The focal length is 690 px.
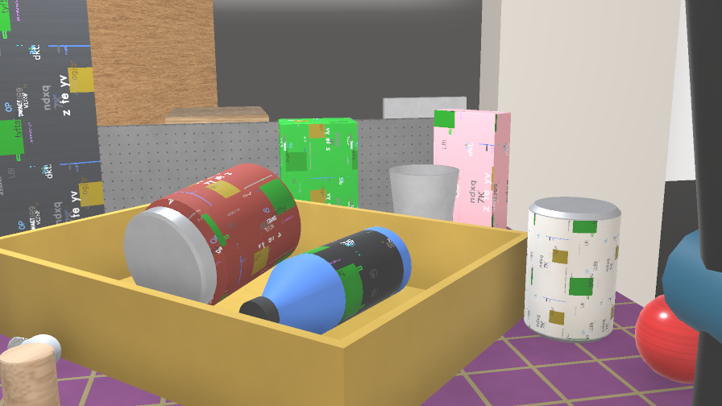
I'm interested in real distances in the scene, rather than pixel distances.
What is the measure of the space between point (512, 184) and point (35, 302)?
7.497 feet

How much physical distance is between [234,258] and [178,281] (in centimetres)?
4.2

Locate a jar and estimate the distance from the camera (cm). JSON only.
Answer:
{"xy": [213, 234], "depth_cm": 48.0}

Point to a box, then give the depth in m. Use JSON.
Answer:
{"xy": [476, 162], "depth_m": 0.879}

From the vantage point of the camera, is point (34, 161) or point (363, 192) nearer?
point (34, 161)

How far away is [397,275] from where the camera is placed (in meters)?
0.635

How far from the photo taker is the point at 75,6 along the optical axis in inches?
29.07

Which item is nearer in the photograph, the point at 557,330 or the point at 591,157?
the point at 557,330

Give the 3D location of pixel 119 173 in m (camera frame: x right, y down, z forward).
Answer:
(-0.412, -0.050, 1.185)

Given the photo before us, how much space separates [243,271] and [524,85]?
226.5cm

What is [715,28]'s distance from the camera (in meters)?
0.307

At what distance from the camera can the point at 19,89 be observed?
2.377 feet

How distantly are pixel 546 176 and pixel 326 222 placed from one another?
6.866 ft

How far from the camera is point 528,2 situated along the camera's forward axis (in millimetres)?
2539

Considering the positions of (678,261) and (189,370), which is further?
(189,370)

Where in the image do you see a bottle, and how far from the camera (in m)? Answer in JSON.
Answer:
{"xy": [334, 281], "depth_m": 0.560}

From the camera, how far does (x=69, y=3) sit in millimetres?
735

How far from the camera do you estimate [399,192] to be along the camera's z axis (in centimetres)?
79.4

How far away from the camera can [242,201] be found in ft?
1.678

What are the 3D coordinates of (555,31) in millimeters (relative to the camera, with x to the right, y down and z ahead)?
(724, -637, 2583)
